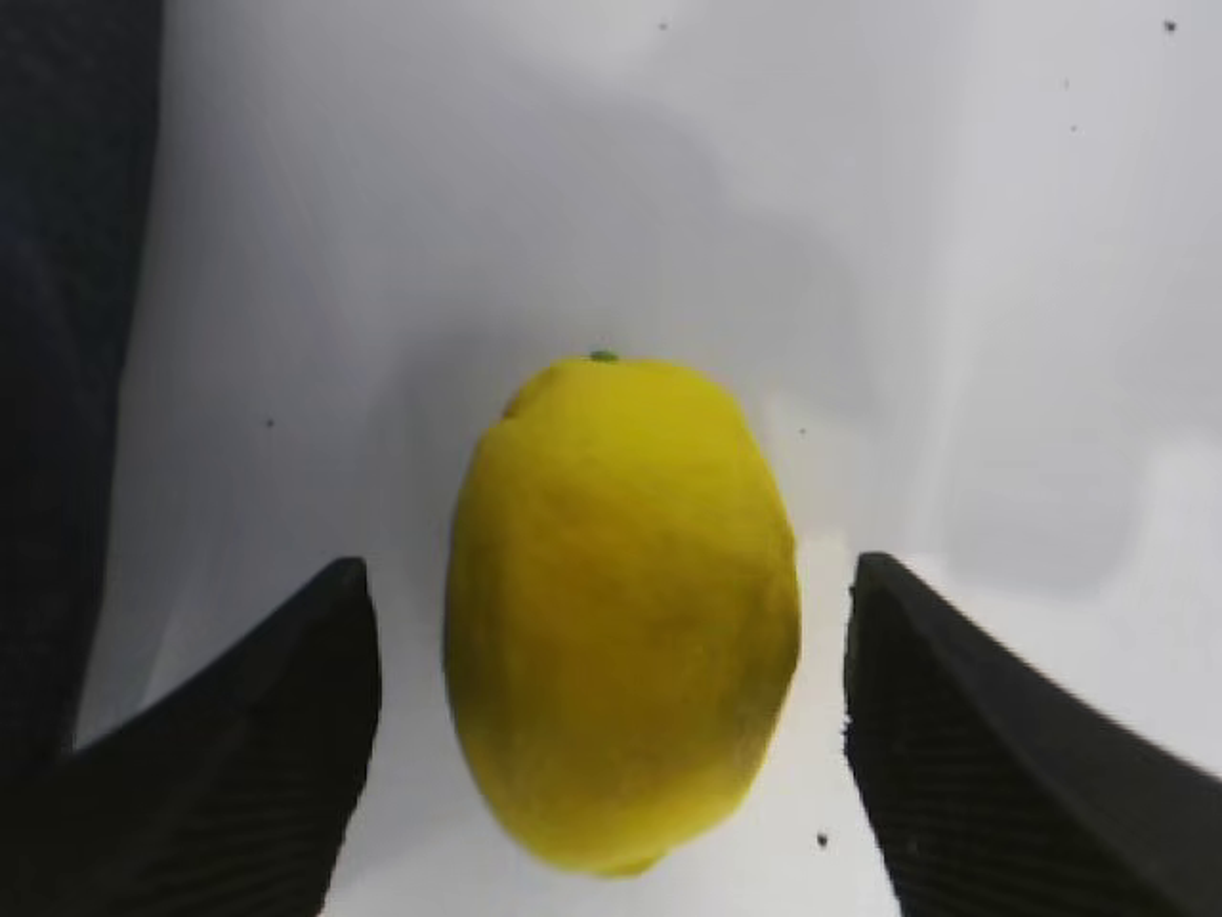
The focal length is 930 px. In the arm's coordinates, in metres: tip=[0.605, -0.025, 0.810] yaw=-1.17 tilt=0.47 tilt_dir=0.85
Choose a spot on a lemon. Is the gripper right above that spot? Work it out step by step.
Lemon: pixel (621, 612)
Spot straight below the gripper: (606, 621)
Offset right in the image ≈ 0.005 m
Offset up in the image ≈ 0.004 m
Image right, in the arm's axes = (cos(yaw), sin(yaw)) = (cos(-1.17), sin(-1.17)) = (0.390, -0.921)
Image up, in the arm's axes = (-sin(yaw), cos(yaw)) = (0.921, 0.390)
Move = offset right × image right + offset up × image up = 0.005 × (0.390, -0.921) + 0.004 × (0.921, 0.390) = (0.006, -0.003) m
Target = tip + move = (0.605, -0.025) + (0.006, -0.003) = (0.611, -0.028) m
Distance to move = √(0.006² + (-0.003)²) = 0.007 m
Lined up (within 0.02 m)? 0.007 < 0.02, so yes
